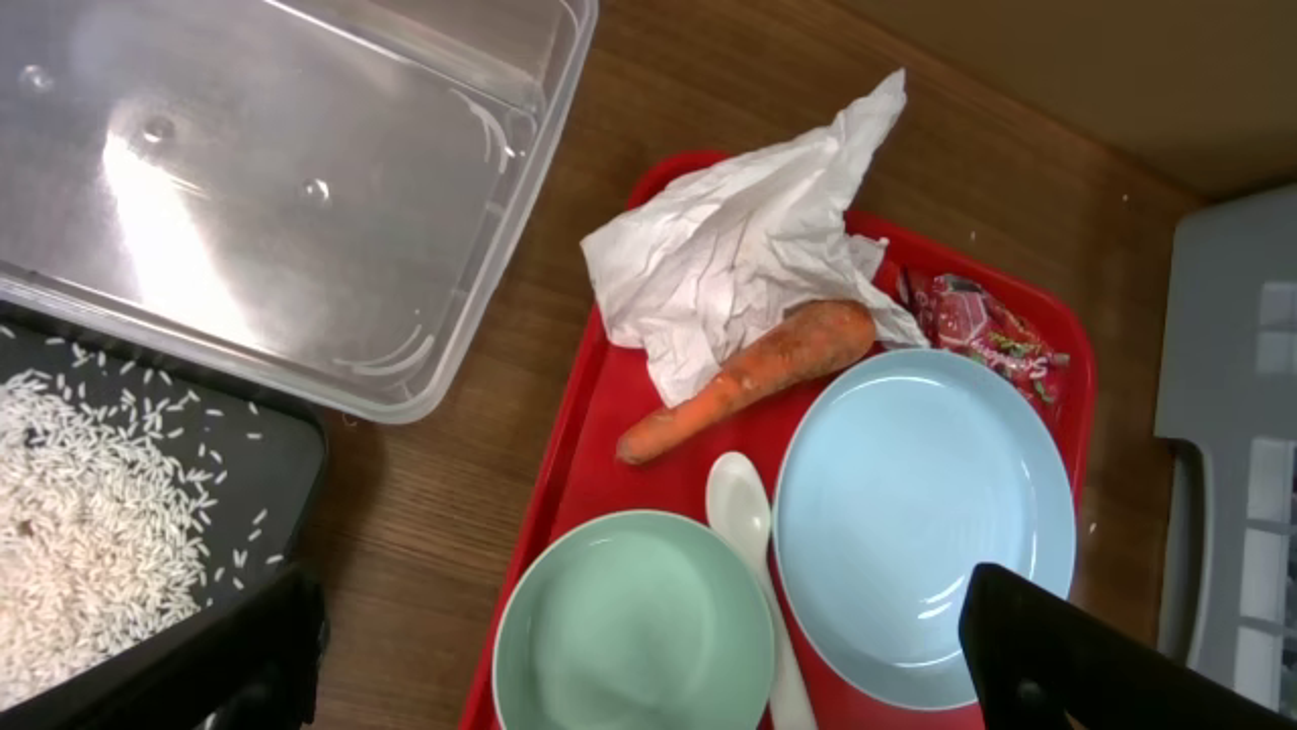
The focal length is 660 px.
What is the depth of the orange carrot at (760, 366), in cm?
33.0
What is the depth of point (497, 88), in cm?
33.4
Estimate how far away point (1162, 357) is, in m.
0.43
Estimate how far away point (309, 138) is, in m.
0.31
